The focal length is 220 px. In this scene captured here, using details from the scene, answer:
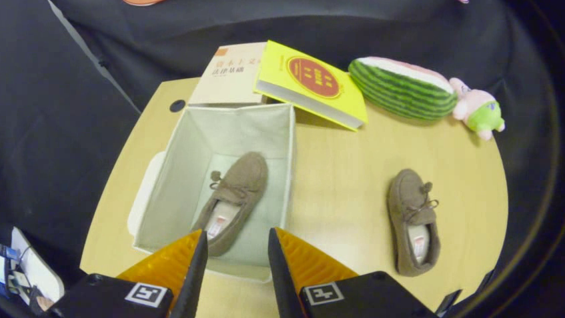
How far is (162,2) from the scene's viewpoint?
43.9cm

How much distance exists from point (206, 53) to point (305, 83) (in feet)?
1.451

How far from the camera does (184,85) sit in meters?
0.666

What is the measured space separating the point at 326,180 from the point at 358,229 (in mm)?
131

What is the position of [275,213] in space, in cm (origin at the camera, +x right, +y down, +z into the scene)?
(-1.1, 11.8, 40.5)

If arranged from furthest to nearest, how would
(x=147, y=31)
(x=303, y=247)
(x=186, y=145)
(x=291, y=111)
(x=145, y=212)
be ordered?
(x=147, y=31) > (x=186, y=145) > (x=291, y=111) > (x=145, y=212) > (x=303, y=247)

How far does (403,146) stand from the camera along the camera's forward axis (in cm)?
47.0

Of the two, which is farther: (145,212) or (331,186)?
(331,186)

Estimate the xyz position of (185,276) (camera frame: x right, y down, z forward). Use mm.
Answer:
(-43, 66, 83)

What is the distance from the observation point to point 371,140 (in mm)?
486

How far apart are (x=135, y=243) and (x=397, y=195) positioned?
433 mm

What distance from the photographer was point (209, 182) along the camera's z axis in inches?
17.52

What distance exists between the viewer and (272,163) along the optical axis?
1.496 ft

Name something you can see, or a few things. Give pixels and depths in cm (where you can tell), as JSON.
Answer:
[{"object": "round wooden table", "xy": [337, 169], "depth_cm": 45.4}, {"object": "watermelon-slice plush", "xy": [400, 86], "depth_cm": 41.9}, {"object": "small pink-green plush", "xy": [477, 109]}, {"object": "open grey fabric storage box", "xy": [180, 169], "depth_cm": 34.2}]

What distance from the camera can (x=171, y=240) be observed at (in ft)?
1.029

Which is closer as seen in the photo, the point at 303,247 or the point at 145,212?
the point at 303,247

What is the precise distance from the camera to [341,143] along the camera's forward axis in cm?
48.8

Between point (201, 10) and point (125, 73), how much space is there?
1.557 feet
